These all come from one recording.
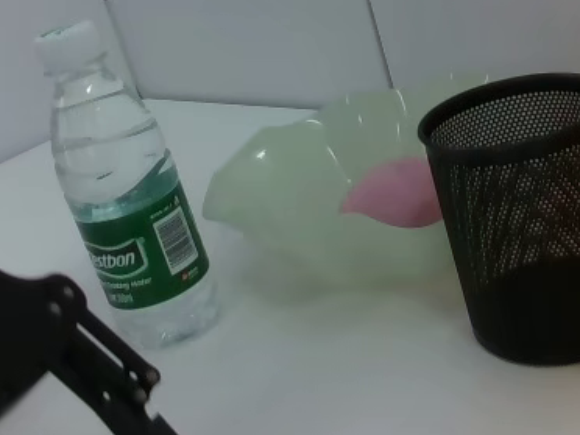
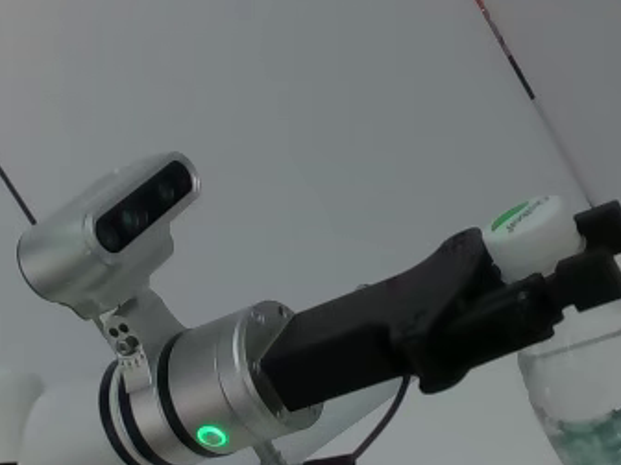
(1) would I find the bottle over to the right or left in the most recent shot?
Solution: Right
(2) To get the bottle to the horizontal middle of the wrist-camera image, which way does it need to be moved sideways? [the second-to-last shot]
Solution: Right
